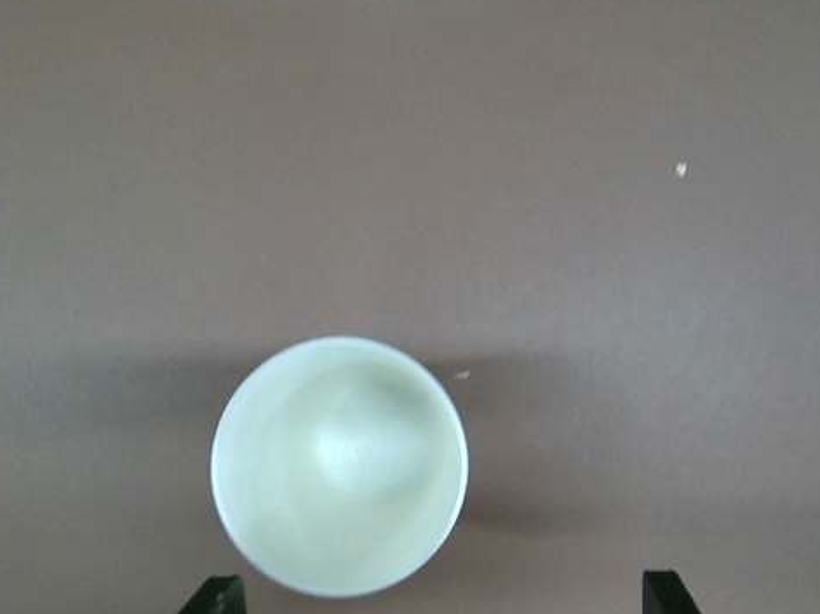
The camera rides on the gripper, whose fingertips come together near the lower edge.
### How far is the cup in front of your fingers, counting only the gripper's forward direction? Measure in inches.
4.1

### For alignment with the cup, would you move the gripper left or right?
left

